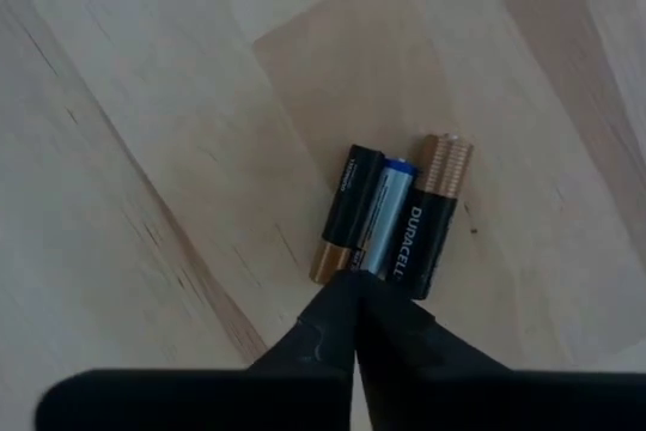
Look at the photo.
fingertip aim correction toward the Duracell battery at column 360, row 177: Right 0.003 metres, up 0.027 metres
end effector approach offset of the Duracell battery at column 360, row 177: 0.015 metres
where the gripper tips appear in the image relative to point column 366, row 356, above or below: Above
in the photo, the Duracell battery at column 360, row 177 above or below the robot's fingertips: Above
